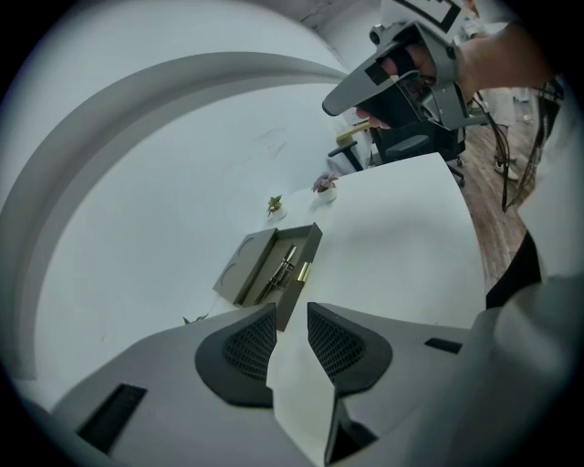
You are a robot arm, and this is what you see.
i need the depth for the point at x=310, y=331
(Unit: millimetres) 100 mm
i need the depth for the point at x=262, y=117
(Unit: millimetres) 582 mm
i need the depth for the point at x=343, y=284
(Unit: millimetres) 217 mm
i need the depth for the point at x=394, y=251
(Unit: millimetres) 195 mm
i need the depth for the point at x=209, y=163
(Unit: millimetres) 432 mm
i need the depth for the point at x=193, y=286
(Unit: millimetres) 392 mm
